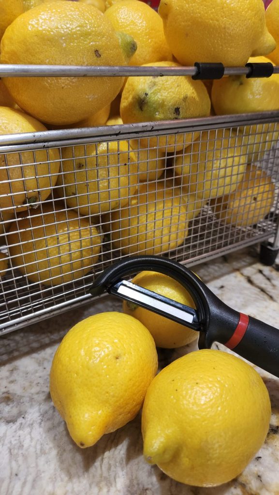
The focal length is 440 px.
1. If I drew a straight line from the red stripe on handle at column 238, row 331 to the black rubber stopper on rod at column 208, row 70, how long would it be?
17.7 centimetres
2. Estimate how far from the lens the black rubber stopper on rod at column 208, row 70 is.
30.0 centimetres
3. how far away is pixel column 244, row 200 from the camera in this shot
40.4 centimetres
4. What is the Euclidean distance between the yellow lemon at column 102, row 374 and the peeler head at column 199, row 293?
8.1 centimetres
